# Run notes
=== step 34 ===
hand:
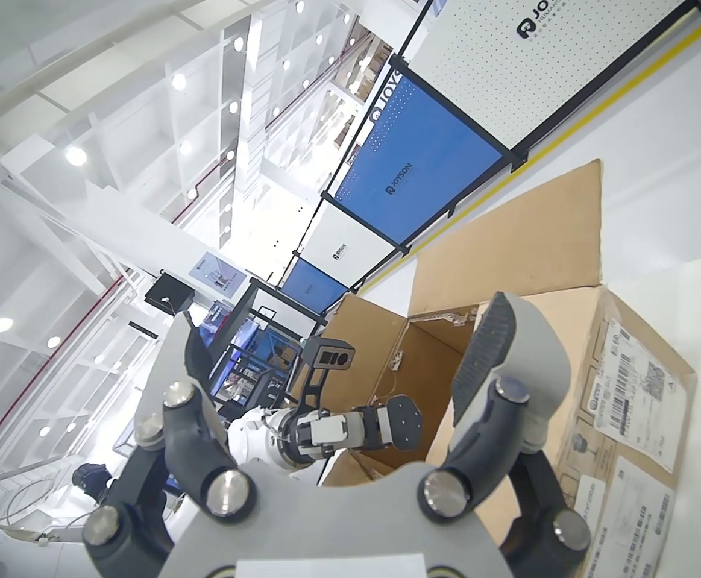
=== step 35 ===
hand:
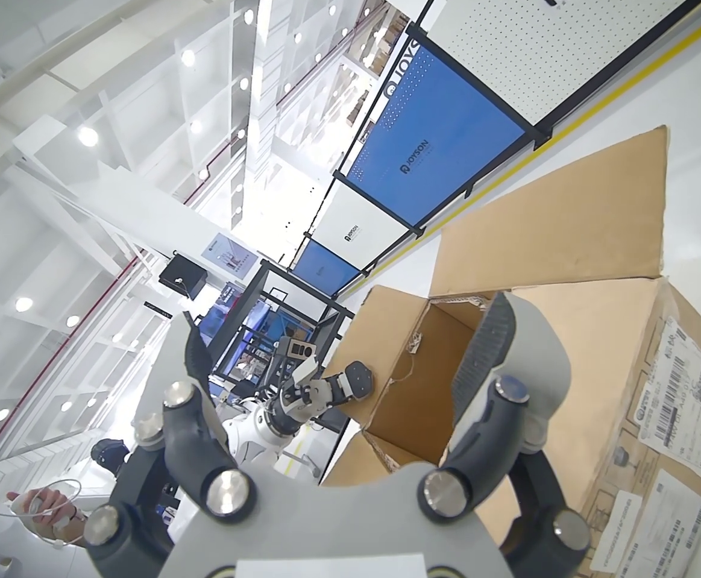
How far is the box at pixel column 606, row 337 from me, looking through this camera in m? About 0.19 meters
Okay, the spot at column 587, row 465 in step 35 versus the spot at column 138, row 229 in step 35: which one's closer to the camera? The spot at column 587, row 465 in step 35
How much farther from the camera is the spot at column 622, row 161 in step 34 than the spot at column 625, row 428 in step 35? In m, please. 1.03 meters
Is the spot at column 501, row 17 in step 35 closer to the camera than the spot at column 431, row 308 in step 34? No
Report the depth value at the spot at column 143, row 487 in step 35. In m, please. About 0.07 meters
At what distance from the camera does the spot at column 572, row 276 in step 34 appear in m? About 0.24 meters
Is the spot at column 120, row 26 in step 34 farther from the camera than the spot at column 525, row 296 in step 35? Yes
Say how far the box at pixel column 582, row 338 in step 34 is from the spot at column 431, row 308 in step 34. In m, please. About 0.24 meters
